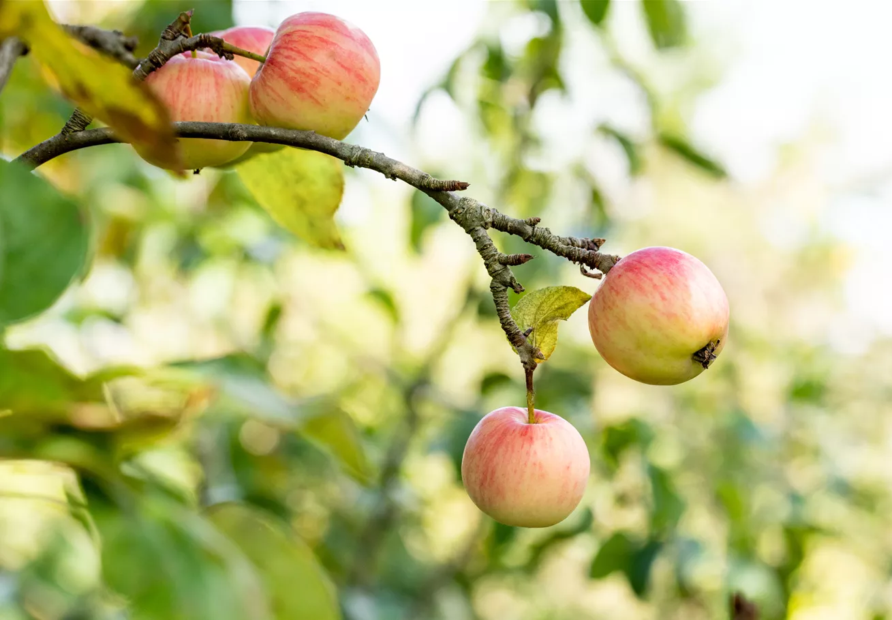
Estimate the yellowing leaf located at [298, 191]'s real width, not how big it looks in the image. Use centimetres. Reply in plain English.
A gripper closing on the yellowing leaf located at [298, 191] needs an opening of about 4.1cm.

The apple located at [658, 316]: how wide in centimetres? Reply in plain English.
A grasp on the apple located at [658, 316] requires a jaw opening of about 5.8cm.

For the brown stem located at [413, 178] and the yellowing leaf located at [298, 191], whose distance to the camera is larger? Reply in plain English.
Of the brown stem located at [413, 178] and the yellowing leaf located at [298, 191], the more remote from the camera is the yellowing leaf.

